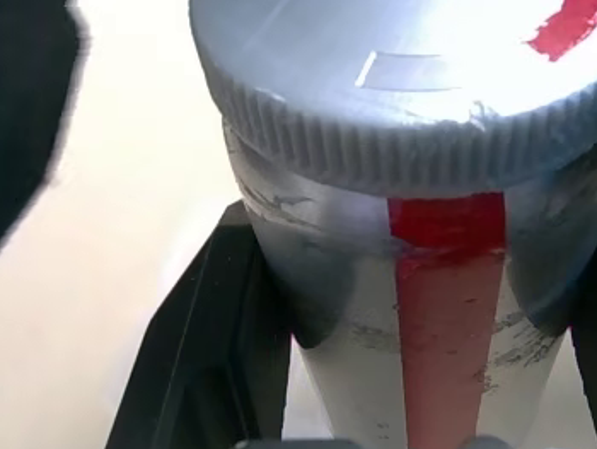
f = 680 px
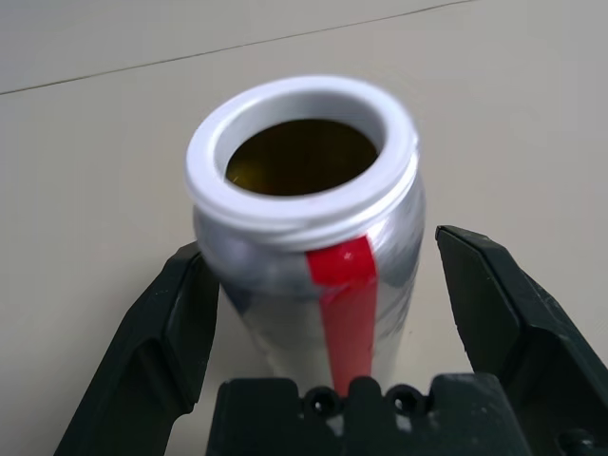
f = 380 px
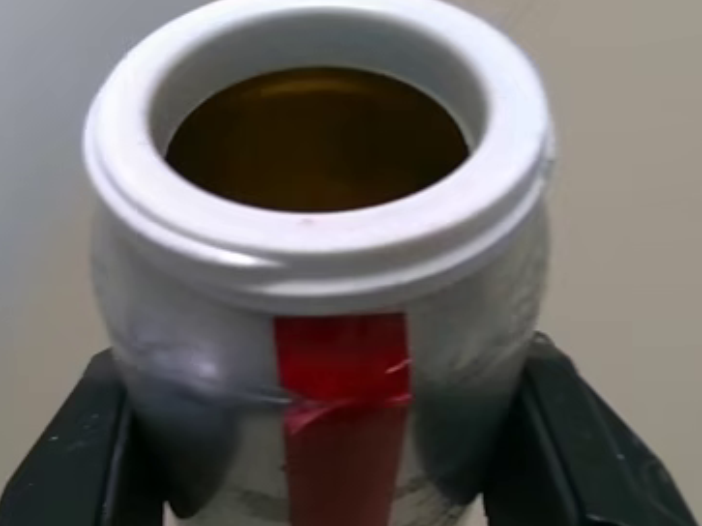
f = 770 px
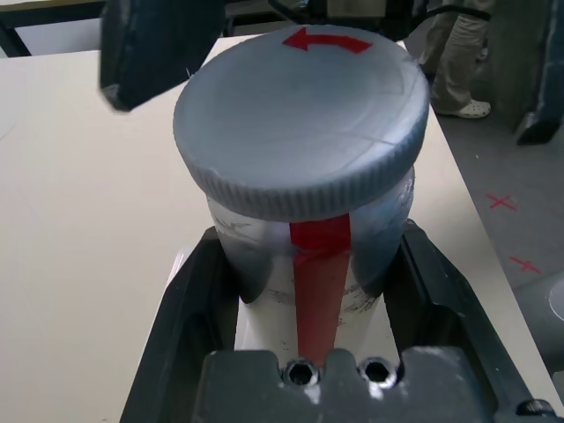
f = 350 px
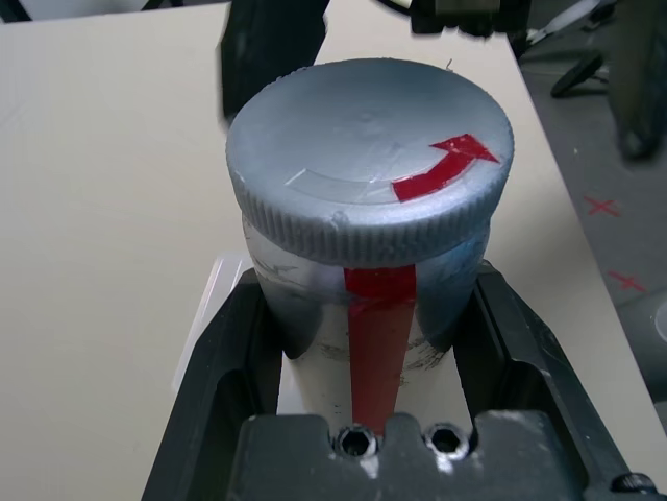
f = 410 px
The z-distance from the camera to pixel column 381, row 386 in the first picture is 112 mm.
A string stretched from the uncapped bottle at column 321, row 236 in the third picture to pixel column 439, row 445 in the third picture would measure 32 mm.
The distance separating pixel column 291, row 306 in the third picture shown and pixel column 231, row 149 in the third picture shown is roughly 38 mm.
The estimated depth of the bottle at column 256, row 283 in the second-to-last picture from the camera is 100 mm.
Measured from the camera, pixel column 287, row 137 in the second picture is 100 mm away.
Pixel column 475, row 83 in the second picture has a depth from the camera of 297 mm.
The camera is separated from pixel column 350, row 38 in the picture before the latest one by 88 mm.
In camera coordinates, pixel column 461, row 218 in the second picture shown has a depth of 209 mm.
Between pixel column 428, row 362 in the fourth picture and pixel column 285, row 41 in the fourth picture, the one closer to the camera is pixel column 428, row 362 in the fourth picture.
